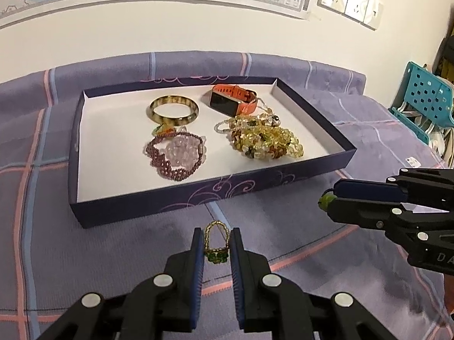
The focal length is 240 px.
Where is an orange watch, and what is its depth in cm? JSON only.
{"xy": [233, 101], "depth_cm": 28.3}
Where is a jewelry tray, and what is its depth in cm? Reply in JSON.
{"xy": [114, 183], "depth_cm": 19.6}
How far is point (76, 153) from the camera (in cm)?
18.4
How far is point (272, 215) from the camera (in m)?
0.200
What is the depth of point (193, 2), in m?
0.299
